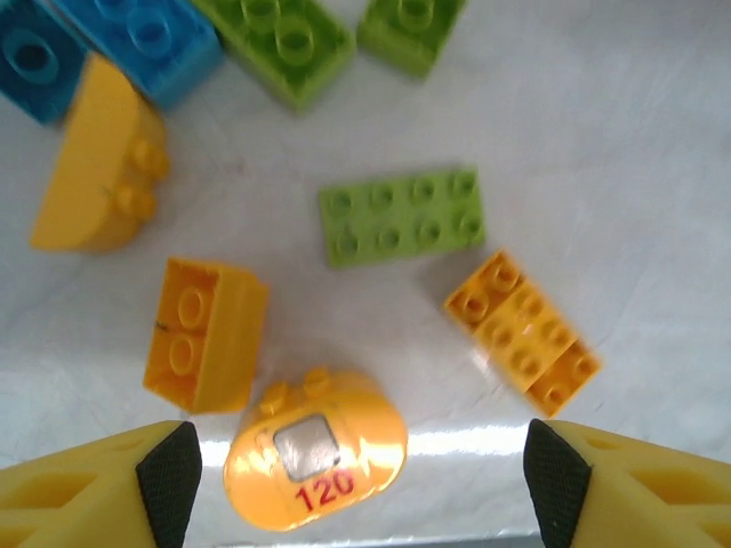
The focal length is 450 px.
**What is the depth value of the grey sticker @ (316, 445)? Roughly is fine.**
0.15 meters

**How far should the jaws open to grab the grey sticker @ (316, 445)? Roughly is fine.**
0.02 meters

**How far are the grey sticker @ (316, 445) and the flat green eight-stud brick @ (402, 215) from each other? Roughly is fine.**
0.09 meters

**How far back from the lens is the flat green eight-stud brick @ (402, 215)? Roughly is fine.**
0.17 meters

